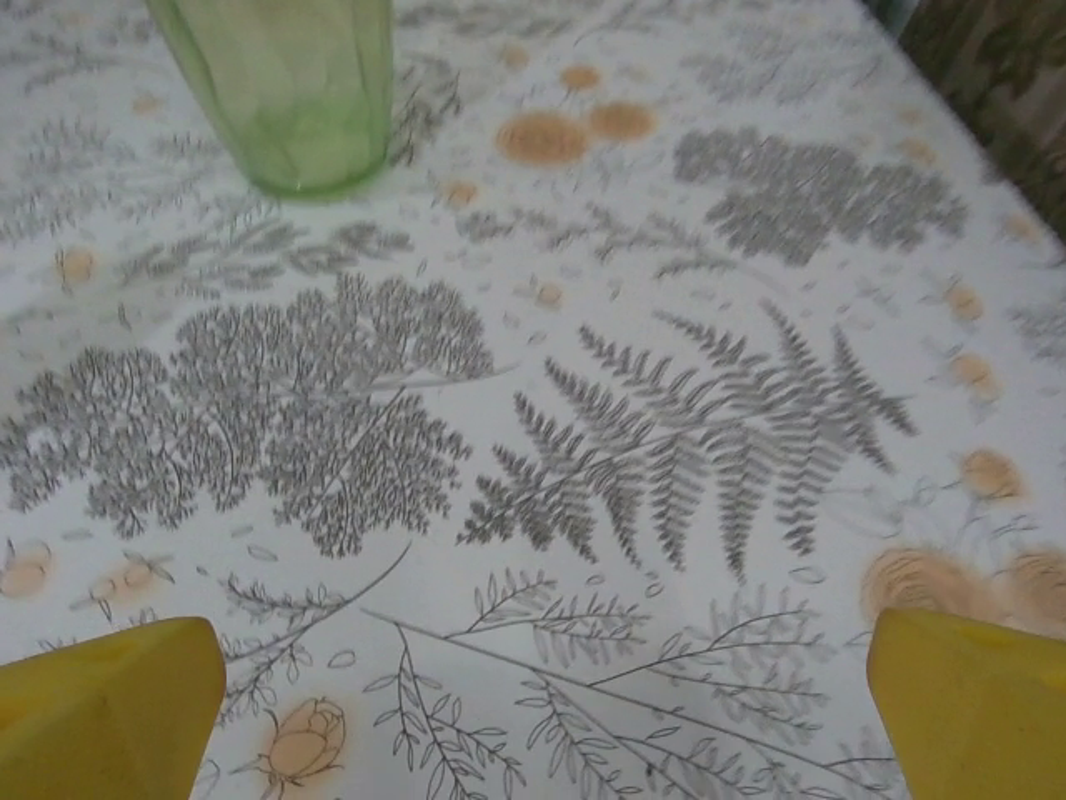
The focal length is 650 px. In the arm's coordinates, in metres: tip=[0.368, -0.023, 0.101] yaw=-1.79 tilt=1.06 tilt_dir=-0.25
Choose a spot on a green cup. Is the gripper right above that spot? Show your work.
Green cup: pixel (283, 84)
Spot straight below the gripper: (525, 738)
Offset right in the picture ~ -0.082 m
Offset up in the picture ~ 0.185 m
Picture right, in the arm's axes = (cos(yaw), sin(yaw)) = (cos(-1.79), sin(-1.79)) = (-0.217, -0.976)
Picture up, in the arm's axes = (-sin(yaw), cos(yaw)) = (0.976, -0.217)
Move = offset right * picture right + offset up * picture up = -0.082 * (-0.217, -0.976) + 0.185 * (0.976, -0.217) = (0.198, 0.040) m
New position = tip + move = (0.368, -0.023) + (0.198, 0.040) = (0.566, 0.017) m
Length of the move = sqrt(0.198**2 + 0.040**2) = 0.202 m
Lined up (within 0.02 m)? 0.202 >= 0.02, so no
